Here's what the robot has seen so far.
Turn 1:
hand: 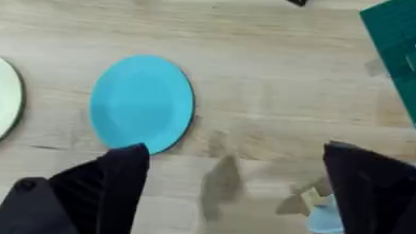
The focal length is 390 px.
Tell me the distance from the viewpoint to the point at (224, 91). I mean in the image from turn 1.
0.434 metres.
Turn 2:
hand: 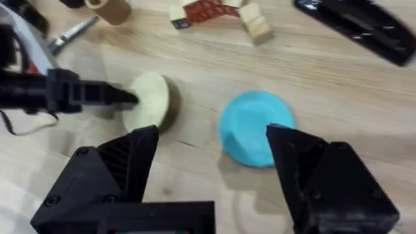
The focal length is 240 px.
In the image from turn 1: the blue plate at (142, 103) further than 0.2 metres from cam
Yep.
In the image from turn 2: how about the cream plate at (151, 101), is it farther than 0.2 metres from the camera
Yep.
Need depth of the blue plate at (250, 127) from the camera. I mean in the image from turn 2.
0.367 metres.
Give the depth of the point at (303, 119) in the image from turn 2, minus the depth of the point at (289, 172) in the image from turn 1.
-0.058 metres.
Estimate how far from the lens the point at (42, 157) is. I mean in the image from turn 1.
0.438 metres.
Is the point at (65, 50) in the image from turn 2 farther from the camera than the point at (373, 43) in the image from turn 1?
Yep.
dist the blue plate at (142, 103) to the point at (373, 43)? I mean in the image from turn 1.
0.269 metres.
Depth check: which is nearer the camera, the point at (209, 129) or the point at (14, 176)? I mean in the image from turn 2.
The point at (209, 129).
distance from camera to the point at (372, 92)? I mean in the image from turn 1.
0.418 metres.
